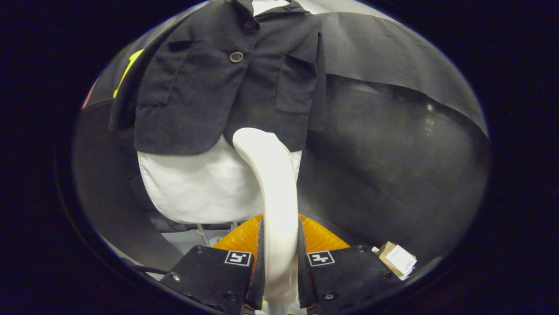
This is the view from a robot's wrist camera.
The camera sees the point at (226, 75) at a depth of sixteen centimetres.
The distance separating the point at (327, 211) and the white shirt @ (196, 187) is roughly sixty centimetres.
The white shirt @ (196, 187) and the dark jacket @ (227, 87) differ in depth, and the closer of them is the dark jacket.
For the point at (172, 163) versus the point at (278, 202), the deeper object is the point at (172, 163).
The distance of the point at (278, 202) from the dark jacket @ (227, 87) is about nineteen centimetres.
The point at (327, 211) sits sixty-two centimetres from the camera.
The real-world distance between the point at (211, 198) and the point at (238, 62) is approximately twenty-seven centimetres.
